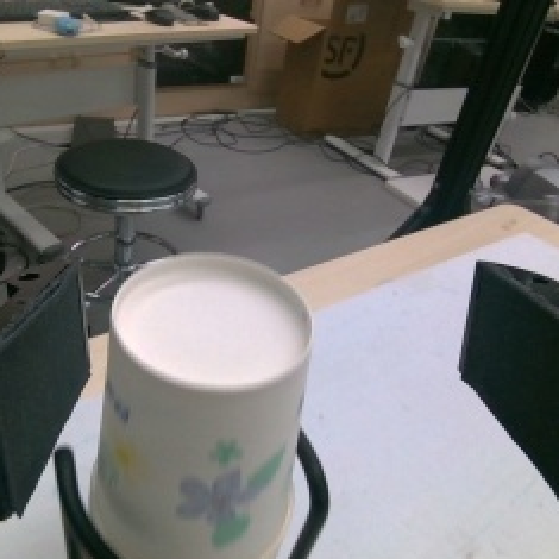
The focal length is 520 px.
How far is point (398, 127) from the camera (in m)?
2.22
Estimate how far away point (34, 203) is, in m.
1.81
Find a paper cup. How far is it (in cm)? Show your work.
Location: (212, 319)
Edge pixels: (106, 402), (297, 425)
Size in pixels = sqrt((297 - 106)**2 + (425 - 402)**2) = 192 px
Real size ~ 5.1 cm
Distance = focal length * real size / size in pixels = 520 * 5.1 / 192 = 13.8 cm
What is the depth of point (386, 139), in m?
2.27
